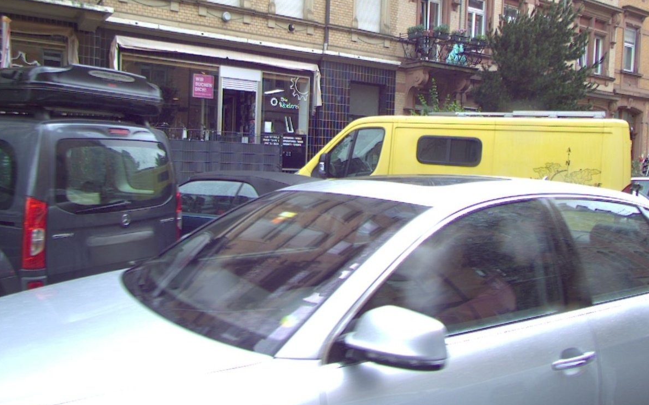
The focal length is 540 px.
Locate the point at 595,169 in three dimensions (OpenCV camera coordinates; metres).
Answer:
(3.10, -0.37, 6.47)

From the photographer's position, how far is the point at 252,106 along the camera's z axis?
49.9 feet

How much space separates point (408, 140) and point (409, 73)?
11.2 meters

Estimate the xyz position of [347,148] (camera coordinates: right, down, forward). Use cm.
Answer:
(32, -74, 772)

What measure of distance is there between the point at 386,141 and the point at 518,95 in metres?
10.8

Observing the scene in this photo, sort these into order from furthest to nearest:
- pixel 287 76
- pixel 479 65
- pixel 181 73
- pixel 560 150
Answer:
pixel 181 73 > pixel 479 65 > pixel 287 76 > pixel 560 150

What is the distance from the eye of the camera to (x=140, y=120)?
4.70 m

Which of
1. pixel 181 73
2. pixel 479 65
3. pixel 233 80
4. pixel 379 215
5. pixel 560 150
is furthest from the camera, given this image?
pixel 181 73

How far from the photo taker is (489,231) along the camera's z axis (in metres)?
2.17

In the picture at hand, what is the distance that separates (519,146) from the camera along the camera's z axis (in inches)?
267

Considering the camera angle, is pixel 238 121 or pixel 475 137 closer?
pixel 475 137

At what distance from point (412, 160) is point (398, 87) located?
37.2 feet

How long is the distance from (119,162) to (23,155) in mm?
942

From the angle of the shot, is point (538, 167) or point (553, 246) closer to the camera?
point (553, 246)

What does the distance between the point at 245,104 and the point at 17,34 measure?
247 inches

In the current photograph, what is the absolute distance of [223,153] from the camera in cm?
1088

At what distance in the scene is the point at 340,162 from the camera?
7.72 meters

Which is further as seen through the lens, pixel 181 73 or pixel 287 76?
pixel 181 73

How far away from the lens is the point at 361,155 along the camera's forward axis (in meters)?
7.65

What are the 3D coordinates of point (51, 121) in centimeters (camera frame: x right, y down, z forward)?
(-202, -57, 383)

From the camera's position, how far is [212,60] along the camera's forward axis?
46.9ft

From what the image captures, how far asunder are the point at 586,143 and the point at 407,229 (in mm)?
5323

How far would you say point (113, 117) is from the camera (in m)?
4.66
